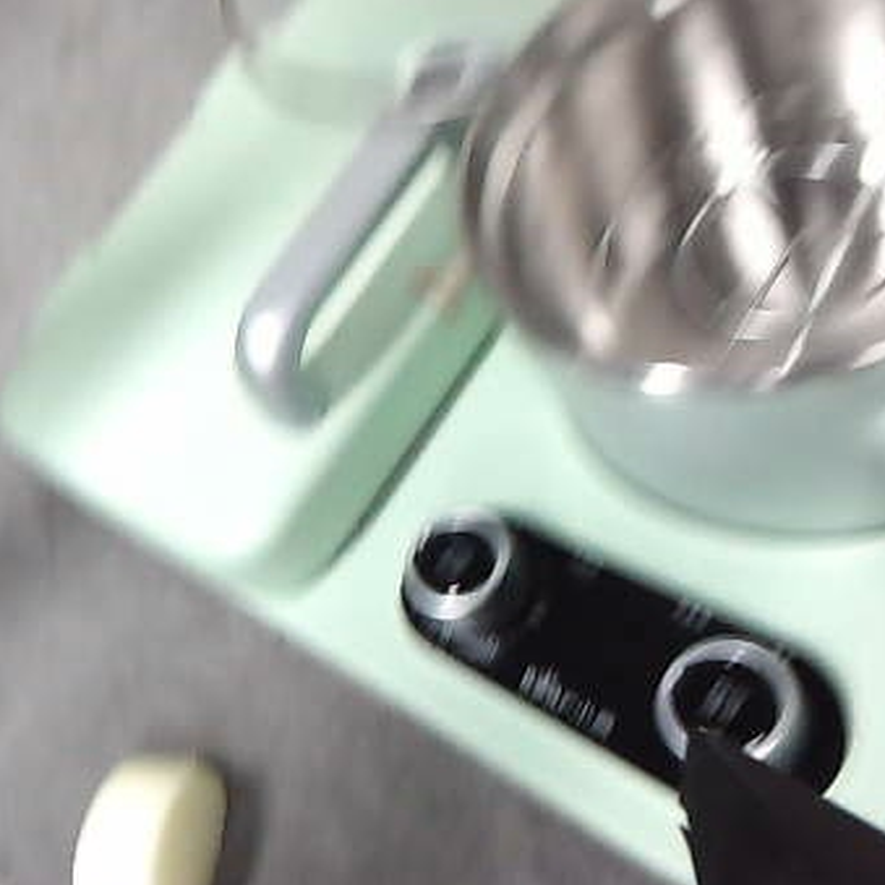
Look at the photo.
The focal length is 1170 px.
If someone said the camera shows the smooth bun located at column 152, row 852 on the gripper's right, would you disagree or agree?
disagree

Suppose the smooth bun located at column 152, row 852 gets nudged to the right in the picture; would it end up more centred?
yes

